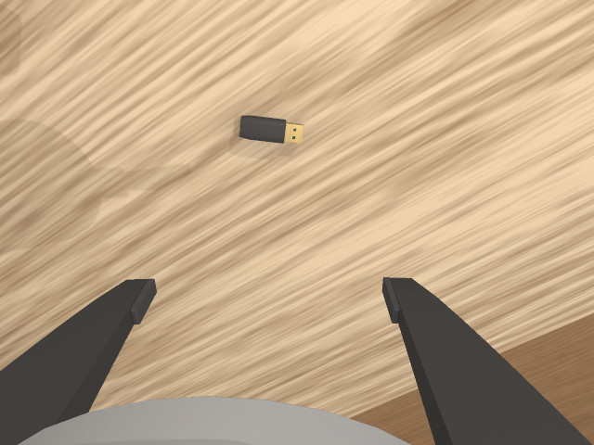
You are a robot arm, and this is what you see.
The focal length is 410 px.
Tell me the distance from the camera to the plug located at x=270, y=130. Report lengths in m. A rough figure will do. Tell me briefly. The plug located at x=270, y=130 sits about 0.27 meters away.
Pixel x=472, y=215 — depth in m? A rough figure will do. Tell me briefly. It's about 0.31 meters away.
Relative to the camera, is pixel x=210, y=120 farther off than pixel x=544, y=291? Answer yes or no. no
How far from the camera would you say pixel x=37, y=101 is in m? A rough figure will do. Tell me briefly. Maybe 0.27 meters.
How far does pixel x=376, y=28 lie from the point of view of this shot in m? A rough figure will do. Tell me briefly. Pixel x=376, y=28 sits about 0.25 meters away.
